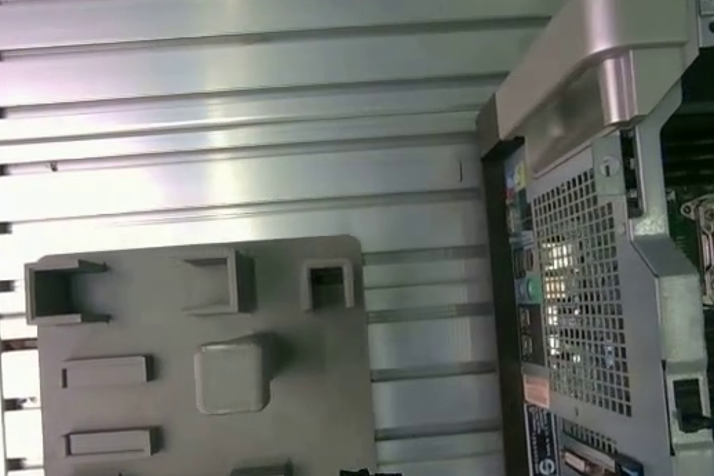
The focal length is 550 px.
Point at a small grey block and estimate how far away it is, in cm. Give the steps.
Location: (126, 370)
Opposite edges: (62, 374), (151, 369)
Size in the image = sqrt((151 - 62)**2 + (374 - 369)**2) = 89 px
Real size ~ 5.8 cm
Depth = focal length * real size / size in the image = 550 * 5.8 / 89 = 35.8 cm
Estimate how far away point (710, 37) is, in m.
0.212
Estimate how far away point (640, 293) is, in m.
0.215
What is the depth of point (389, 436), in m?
0.368
